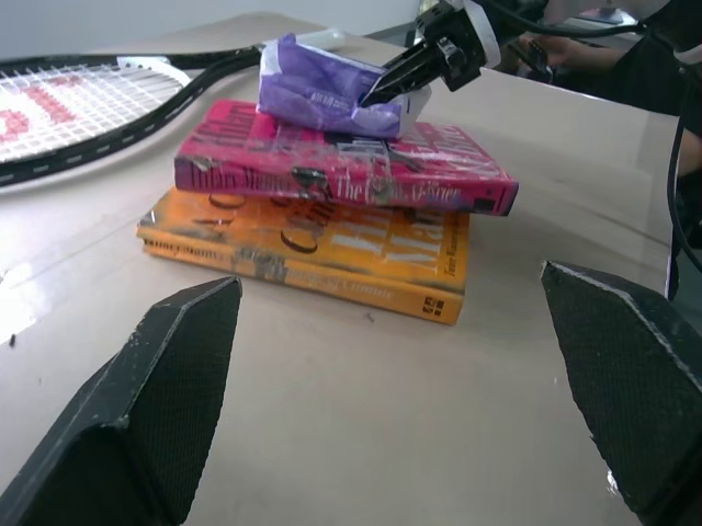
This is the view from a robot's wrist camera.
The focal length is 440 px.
Operator: Determine whether the books seen at (329, 169) is located at a distance greater than 10 centimeters from the camera. Answer yes or no.
Robot: yes
Operator: Determine whether the spot at (298, 315) is located at a distance greater than 40 centimeters from the camera. Answer yes or no.
Robot: no
Operator: Determine whether the spot at (381, 500) is located at a distance greater than 11 centimeters from the camera. Answer yes or no.
Robot: yes
Operator: Determine whether the spot at (87, 238) is located at a distance greater than 75 centimeters from the camera. Answer yes or no.
Robot: no
Operator: Determine whether the spot at (33, 148) is located at a distance greater than 20 centimeters from the camera. Answer yes or no.
Robot: yes
Operator: Determine whether the spot at (453, 54) is located at a distance greater than 50 centimeters from the camera. Answer yes or no.
Robot: no
Operator: Can you tell how far the spot at (207, 212) is from the camera? Tell me briefly.
Robot: Close to 30.9 centimeters.
